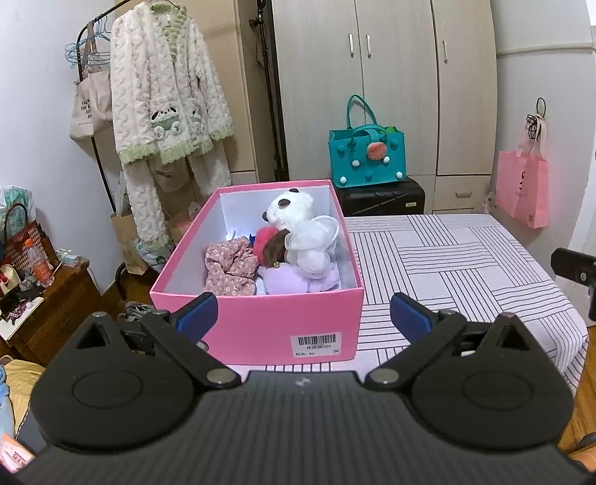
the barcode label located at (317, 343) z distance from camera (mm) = 262
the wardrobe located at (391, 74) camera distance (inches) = 39.1
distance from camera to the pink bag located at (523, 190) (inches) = 32.7
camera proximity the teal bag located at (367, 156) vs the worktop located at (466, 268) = worktop
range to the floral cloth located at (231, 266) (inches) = 15.9
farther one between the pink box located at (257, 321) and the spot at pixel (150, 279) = spot at pixel (150, 279)
